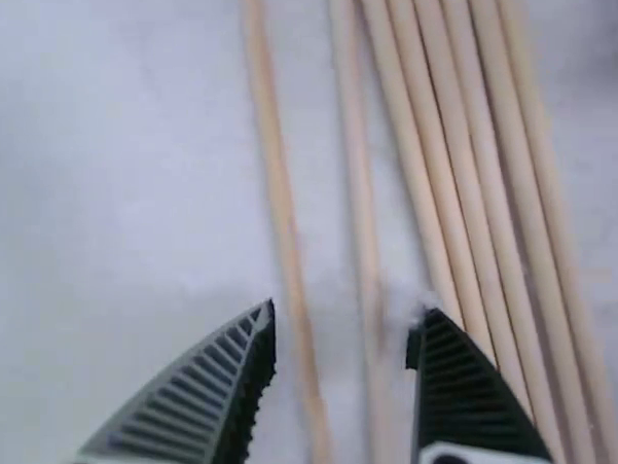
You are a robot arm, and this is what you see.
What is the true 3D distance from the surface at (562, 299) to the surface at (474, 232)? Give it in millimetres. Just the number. 31
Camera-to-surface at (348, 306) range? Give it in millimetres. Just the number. 137
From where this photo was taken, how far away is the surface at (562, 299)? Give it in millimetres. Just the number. 130
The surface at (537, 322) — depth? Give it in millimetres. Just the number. 133
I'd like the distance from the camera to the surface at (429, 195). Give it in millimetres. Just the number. 127
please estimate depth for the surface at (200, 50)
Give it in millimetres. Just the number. 125
